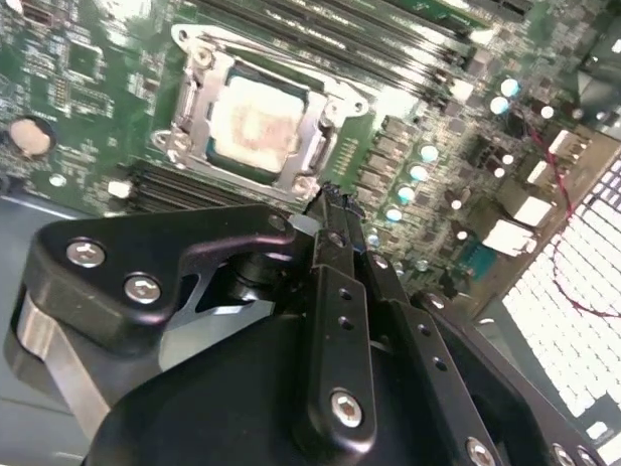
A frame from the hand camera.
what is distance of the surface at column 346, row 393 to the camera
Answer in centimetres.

6.5 cm

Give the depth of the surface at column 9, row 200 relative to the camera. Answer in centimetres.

22.9 cm

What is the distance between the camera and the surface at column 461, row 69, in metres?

0.190 m

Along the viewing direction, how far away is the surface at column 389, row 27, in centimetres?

19.0 cm

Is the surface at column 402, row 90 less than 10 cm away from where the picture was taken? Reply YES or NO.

NO

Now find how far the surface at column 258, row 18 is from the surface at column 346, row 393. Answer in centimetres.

17.9 cm

